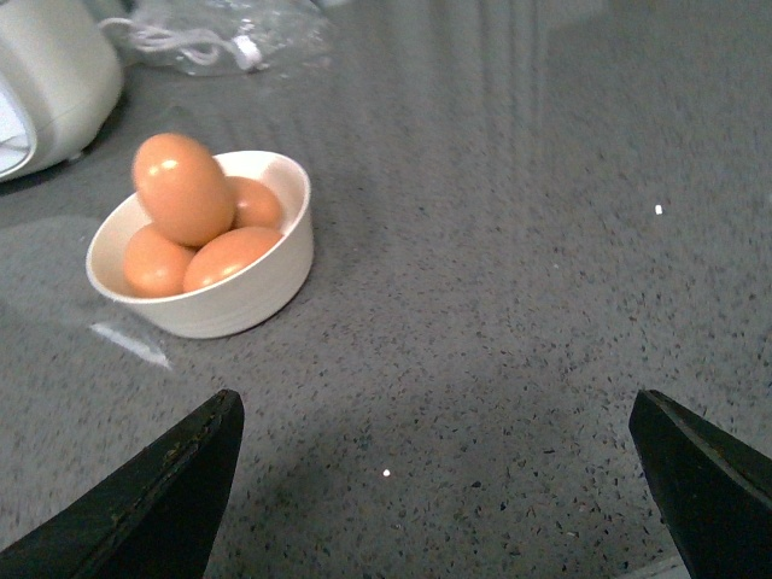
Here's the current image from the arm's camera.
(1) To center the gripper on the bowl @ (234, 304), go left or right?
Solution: Left
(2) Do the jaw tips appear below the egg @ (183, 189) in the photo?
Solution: Yep
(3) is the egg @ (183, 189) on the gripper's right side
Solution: Nope
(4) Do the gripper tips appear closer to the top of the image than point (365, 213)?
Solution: Nope
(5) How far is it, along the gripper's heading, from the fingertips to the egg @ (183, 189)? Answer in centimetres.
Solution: 14.3 centimetres
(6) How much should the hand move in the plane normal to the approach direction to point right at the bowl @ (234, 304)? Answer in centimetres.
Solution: Left 8.0 centimetres, down 4.8 centimetres
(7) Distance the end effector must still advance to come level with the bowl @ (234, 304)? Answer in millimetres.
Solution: 118 millimetres
